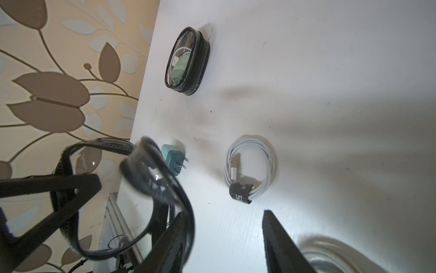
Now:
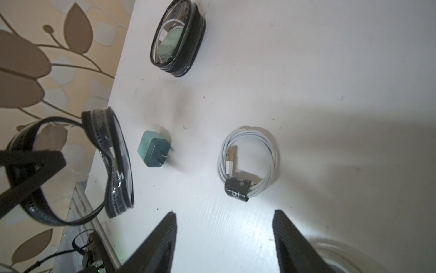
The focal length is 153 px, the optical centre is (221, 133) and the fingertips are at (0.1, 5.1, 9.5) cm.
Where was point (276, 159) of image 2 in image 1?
[274, 163]
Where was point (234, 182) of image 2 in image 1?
[237, 186]
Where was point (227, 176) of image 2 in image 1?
[232, 181]
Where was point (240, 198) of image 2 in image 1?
[243, 201]
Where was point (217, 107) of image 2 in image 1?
[222, 119]
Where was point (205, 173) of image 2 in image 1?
[214, 180]
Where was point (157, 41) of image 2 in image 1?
[170, 67]
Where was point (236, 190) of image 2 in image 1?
[239, 193]
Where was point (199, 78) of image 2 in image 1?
[206, 95]
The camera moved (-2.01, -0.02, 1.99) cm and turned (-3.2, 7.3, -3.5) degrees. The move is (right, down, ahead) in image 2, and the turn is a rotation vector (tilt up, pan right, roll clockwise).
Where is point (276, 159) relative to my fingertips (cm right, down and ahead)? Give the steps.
In image 1: (274, 163)
Lens distortion: small
Without the rotation = (274, 163) rotated by (3.2, -7.3, 3.5) degrees = (251, 156)
Disparity in x = 251 - 276 = -25 px
Pixels from centre = 251 - 221 = 30 px
Depth = (focal length × move right - pixels from centre × move ahead) / disparity = (153 × (-2.01) - 30 × 1.99) / (-25) = (-307.53 - 59.7) / (-25) = -367.23 / (-25) = 14.7 cm
Right of the camera ≈ 5.3 cm
Down from the camera ≈ 2.3 cm
Offset = (right, down, depth) - fingertips = (5.3, 2.3, 14.7) - (0.1, 5.1, 9.5) = (5.2, -2.8, 5.2) cm
Would the fingertips close on that exact spot? no
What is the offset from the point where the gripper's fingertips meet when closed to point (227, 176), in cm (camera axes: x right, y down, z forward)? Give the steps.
In image 1: (232, 181)
Lens distortion: small
Without the rotation = (232, 181) rotated by (3.2, -7.3, 3.5) degrees = (210, 172)
Disparity in x = 210 - 227 = -17 px
Pixels from centre = 210 - 221 = -11 px
Depth = (focal length × move right - pixels from centre × move ahead) / disparity = (153 × (-2.01) - (-11) × 1.99) / (-17) = (-307.53 - (-21.89)) / (-17) = -285.64 / (-17) = 16.8 cm
Right of the camera ≈ 0.7 cm
Down from the camera ≈ 4.4 cm
Offset = (right, down, depth) - fingertips = (0.7, 4.4, 16.8) - (0.1, 5.1, 9.5) = (0.6, -0.7, 7.3) cm
Would the fingertips close on that exact spot? no
